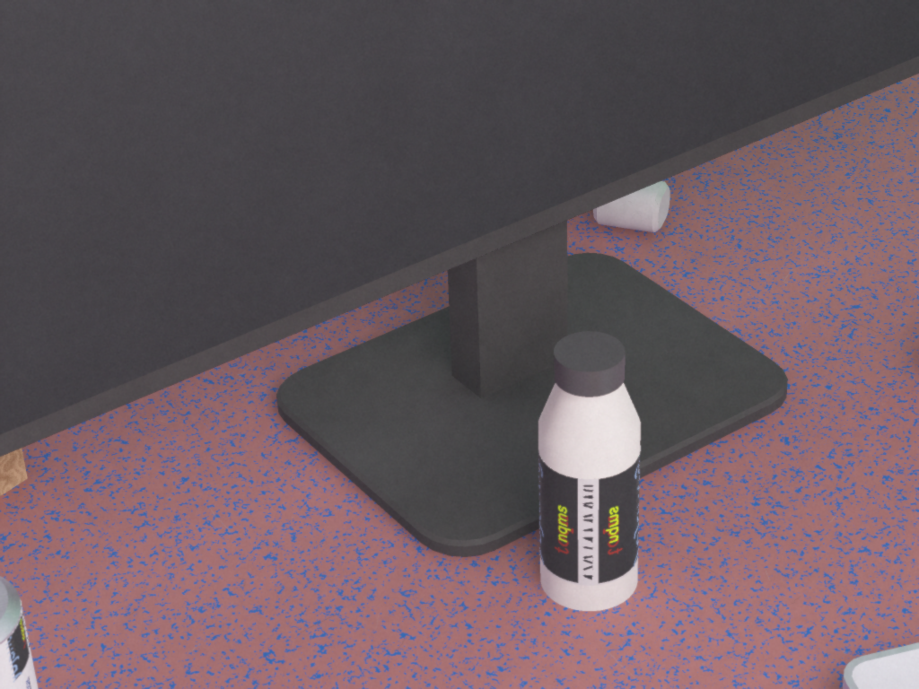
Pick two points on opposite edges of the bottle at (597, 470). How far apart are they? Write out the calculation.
Physical size: about 4.3 cm
Edges: (538, 470), (639, 470)
Size in the image = 639 - 538 = 101 px
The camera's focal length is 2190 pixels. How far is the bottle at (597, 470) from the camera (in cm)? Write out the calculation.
Depth = focal length * physical size / size in the image = 2190 * 4.3 / 101 = 93.2 cm
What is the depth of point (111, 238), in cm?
89.7
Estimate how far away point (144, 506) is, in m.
1.045
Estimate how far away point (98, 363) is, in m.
0.923
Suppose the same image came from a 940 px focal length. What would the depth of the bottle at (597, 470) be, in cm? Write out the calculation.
Depth = focal length * physical size / size in the image = 940 * 4.3 / 101 = 40.0 cm
